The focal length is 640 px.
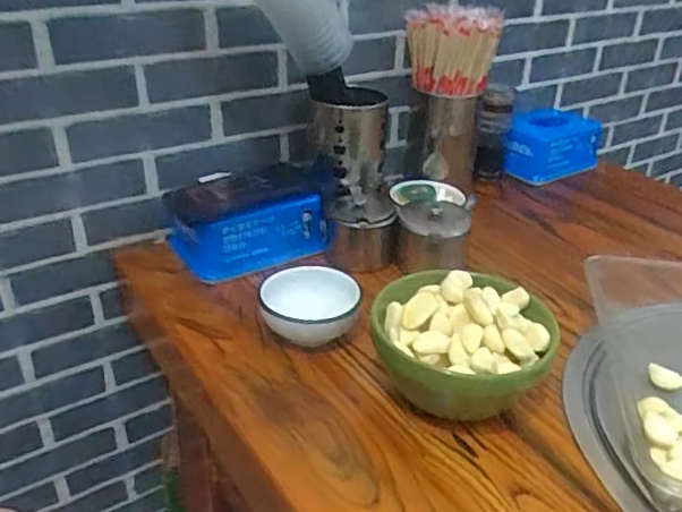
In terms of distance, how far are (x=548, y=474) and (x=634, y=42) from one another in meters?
1.01

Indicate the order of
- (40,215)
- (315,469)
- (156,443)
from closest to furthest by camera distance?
(315,469) < (40,215) < (156,443)

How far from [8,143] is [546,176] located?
739 mm

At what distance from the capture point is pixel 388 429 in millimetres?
507

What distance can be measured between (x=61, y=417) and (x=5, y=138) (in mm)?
379

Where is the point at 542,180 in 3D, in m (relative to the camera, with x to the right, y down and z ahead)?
(0.310, -0.116, 0.980)

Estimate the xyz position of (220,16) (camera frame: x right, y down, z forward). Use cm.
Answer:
(-13.7, -27.2, 72.2)

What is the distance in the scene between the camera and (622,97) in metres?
1.26

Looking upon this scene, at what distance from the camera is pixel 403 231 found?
2.331ft

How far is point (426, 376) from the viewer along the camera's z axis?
0.48 metres

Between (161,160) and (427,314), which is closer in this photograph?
(427,314)

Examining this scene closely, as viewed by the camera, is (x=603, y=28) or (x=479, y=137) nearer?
(x=479, y=137)

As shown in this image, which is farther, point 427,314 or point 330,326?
point 330,326

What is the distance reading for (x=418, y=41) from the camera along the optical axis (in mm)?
830

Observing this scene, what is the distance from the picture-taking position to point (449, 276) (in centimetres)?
56.6

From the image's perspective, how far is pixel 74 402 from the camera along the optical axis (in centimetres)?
82.8

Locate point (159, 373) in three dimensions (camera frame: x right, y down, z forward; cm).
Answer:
(-25.2, 16.2, 88.1)

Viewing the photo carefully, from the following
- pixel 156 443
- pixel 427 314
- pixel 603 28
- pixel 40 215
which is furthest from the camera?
pixel 603 28

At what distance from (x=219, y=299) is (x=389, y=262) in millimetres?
196

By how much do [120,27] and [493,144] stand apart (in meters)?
0.55

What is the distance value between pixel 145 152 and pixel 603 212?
0.61 m

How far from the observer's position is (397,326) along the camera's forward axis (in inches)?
20.78

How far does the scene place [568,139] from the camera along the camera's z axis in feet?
3.26
